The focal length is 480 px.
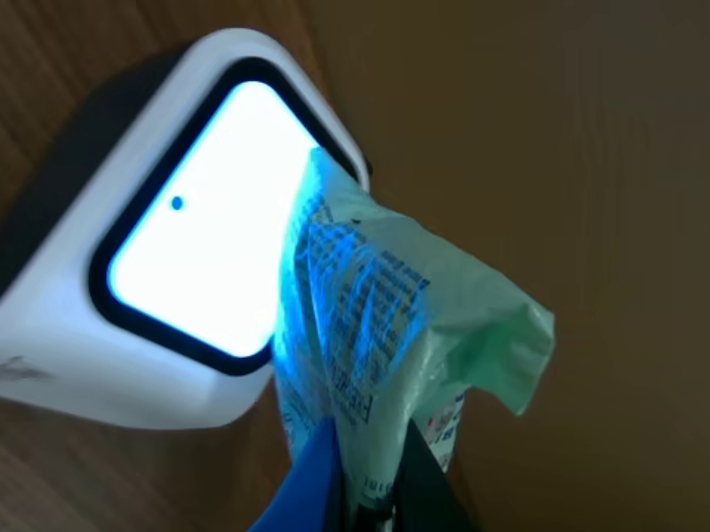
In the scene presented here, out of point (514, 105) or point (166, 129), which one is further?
point (514, 105)

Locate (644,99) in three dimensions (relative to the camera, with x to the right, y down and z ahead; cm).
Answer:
(12.7, -7.3, 20.5)

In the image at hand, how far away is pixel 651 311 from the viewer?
0.271 metres

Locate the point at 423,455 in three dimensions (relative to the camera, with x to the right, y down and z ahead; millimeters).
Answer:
(11, 30, 74)

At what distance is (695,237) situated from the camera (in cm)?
23.1

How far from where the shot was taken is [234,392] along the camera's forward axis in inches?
6.63

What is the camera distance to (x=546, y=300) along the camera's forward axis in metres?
0.308

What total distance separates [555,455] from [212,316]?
376mm

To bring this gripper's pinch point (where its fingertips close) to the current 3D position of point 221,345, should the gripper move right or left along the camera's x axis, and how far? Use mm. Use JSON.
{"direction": "left", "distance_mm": 46}

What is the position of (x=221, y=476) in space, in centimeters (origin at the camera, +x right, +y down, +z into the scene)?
(-7.0, 11.1, 25.3)

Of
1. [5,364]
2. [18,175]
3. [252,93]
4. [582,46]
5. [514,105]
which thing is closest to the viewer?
[5,364]

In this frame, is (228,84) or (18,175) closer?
(228,84)

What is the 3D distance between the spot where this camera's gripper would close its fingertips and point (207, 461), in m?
0.182

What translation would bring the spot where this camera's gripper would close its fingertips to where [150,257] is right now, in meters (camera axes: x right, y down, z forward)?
(-0.058, -0.037, 0.036)

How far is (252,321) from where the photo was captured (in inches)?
6.48

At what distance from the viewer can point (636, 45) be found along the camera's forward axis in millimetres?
194

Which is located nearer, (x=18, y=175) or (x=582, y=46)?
(x=18, y=175)

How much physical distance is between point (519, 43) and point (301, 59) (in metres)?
0.118

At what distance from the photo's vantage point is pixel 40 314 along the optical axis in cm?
11.7

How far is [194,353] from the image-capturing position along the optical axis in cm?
15.2

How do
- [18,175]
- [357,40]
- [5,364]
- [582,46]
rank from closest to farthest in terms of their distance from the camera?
[5,364] < [18,175] < [582,46] < [357,40]

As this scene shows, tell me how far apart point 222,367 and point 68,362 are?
0.155ft

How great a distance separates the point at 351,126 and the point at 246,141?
0.561ft

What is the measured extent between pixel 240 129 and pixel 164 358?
0.235 ft

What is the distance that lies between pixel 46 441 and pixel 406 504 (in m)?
0.175

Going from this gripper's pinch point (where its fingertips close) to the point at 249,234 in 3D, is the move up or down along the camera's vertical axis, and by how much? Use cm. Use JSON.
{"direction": "up", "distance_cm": 4.5}

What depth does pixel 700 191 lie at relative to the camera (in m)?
0.216
